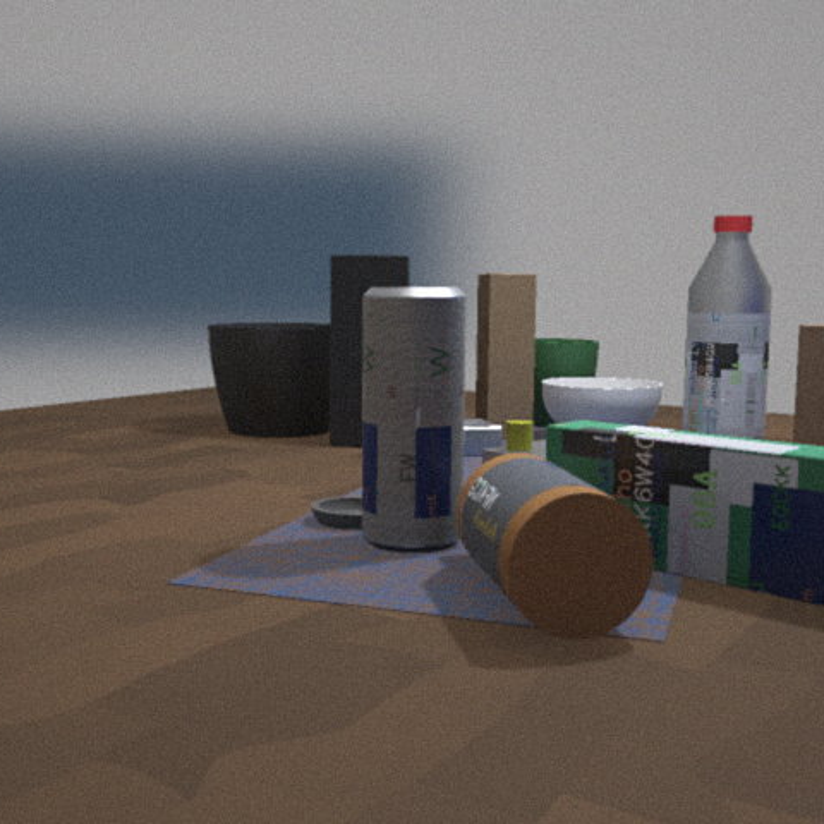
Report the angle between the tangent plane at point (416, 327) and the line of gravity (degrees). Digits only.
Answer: 0
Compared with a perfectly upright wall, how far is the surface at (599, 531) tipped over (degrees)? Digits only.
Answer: 0
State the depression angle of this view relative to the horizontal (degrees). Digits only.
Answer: 7
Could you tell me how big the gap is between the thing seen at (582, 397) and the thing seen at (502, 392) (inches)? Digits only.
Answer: 0.3
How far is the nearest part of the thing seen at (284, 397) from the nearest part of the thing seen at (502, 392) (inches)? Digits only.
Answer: 4.6
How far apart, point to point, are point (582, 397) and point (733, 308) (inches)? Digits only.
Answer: 5.5
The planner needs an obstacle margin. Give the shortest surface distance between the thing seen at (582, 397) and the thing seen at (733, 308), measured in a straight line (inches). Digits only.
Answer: 0.9
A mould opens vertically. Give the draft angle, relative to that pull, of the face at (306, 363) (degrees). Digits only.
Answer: 7
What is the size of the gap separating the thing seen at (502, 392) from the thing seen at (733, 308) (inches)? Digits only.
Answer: 5.0
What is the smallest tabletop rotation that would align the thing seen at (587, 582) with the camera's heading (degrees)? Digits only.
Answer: 10
